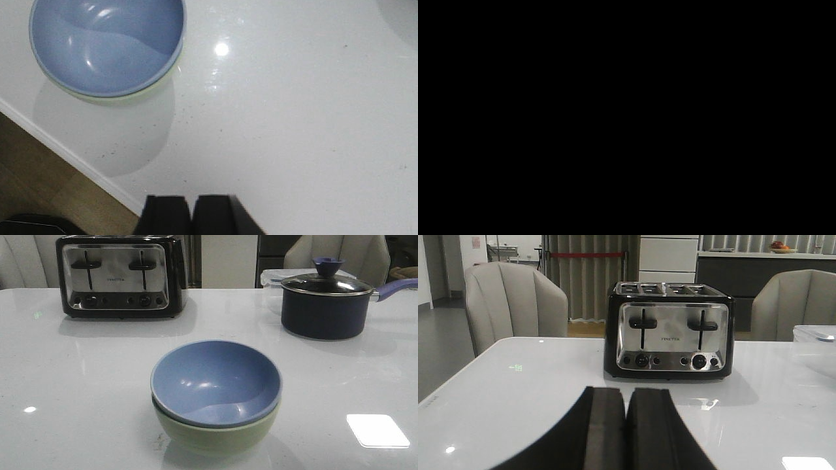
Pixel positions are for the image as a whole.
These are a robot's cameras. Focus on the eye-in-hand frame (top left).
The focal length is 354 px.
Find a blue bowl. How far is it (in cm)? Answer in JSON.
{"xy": [107, 25], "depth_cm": 35.6}
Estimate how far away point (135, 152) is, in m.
0.335
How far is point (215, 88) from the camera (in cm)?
36.0
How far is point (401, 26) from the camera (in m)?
0.394
